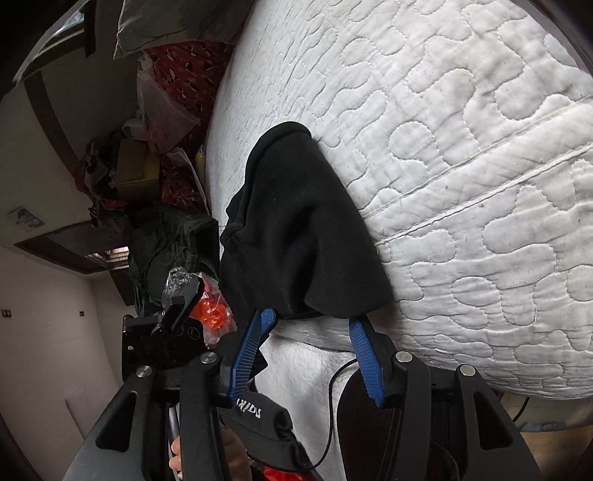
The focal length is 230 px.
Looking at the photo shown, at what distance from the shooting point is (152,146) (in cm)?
66.1

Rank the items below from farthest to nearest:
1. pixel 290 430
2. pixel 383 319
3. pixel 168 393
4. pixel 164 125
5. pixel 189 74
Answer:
pixel 164 125 > pixel 189 74 > pixel 290 430 > pixel 383 319 > pixel 168 393

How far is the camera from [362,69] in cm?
8.5

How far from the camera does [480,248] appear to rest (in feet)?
0.223

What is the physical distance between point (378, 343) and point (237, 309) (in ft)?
1.103

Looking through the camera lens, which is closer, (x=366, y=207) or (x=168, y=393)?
(x=168, y=393)

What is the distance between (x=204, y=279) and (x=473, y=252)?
573mm

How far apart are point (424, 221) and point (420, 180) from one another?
18mm

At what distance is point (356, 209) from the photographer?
0.379 ft

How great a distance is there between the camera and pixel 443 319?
9.5cm

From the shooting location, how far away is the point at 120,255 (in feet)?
9.337

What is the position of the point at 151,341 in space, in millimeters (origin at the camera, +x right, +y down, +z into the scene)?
(-131, 76, 156)

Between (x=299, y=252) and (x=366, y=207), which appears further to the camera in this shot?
(x=299, y=252)

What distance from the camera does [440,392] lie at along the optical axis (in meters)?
0.062

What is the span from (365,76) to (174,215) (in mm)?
712

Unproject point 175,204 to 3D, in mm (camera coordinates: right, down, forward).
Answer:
(-539, -212, 851)

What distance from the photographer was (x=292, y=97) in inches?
5.51

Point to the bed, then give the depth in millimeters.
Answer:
(463, 155), 62 millimeters
